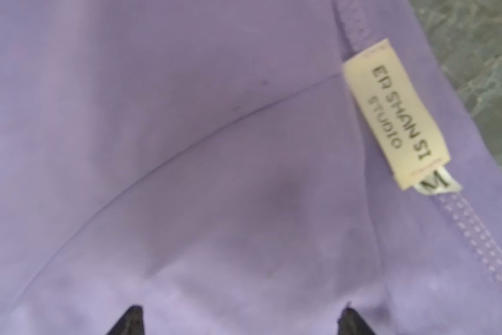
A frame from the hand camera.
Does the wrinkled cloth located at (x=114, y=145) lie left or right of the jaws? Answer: left
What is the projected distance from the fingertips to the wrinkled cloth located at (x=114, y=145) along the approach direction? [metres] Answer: 0.038 m
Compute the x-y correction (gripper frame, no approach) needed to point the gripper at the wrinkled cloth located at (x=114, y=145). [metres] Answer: left by 0.042 m; up by 0.034 m
